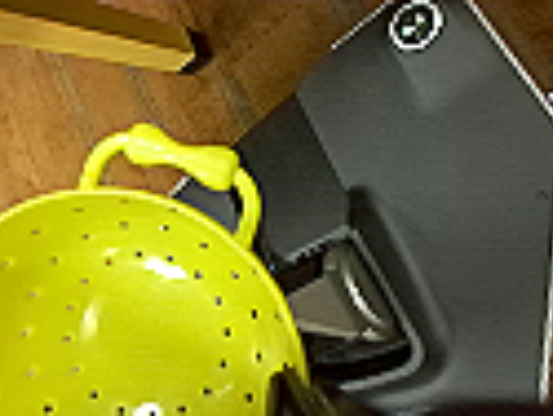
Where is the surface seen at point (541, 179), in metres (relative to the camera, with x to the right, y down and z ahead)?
(0.259, -0.028, 0.415)

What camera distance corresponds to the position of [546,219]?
41.4 cm

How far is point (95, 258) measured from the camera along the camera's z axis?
14.4 centimetres

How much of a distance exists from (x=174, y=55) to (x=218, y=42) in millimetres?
137

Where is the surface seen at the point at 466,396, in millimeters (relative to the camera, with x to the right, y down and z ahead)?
(206, 206, 455)

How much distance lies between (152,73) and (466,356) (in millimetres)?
1023

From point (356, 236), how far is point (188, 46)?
2.167 feet

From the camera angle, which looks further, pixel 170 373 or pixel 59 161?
pixel 59 161

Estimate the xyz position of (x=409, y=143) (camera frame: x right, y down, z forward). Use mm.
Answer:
(156, -76, 490)

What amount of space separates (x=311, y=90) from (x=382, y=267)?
25.8cm

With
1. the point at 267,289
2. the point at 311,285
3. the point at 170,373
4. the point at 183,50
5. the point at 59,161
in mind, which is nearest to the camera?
the point at 267,289

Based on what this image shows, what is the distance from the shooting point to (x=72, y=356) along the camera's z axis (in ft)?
0.472

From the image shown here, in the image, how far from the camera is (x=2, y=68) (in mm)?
1618

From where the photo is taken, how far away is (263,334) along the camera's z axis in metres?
0.138

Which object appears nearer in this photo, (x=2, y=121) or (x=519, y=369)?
(x=519, y=369)

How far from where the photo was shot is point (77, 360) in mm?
144

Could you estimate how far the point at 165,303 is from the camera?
0.150m

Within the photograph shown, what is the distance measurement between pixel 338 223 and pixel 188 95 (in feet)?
2.167

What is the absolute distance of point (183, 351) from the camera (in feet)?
0.486

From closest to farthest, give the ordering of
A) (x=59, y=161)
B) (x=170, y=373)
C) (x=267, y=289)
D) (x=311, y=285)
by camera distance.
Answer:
(x=267, y=289), (x=170, y=373), (x=311, y=285), (x=59, y=161)

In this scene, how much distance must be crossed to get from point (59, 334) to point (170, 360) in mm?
43

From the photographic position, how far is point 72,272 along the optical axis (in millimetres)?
143

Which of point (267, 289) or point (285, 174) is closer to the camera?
point (267, 289)
